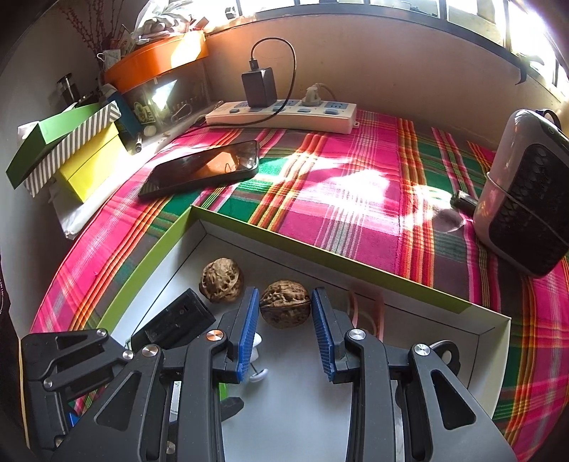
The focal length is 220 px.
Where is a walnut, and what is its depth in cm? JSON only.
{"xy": [285, 302], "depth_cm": 11.5}
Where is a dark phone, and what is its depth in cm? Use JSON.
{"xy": [228, 164], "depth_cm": 23.4}
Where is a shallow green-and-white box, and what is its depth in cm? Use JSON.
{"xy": [295, 416], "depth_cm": 9.4}
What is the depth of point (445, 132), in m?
0.275
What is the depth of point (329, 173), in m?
0.215
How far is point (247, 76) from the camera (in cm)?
26.8
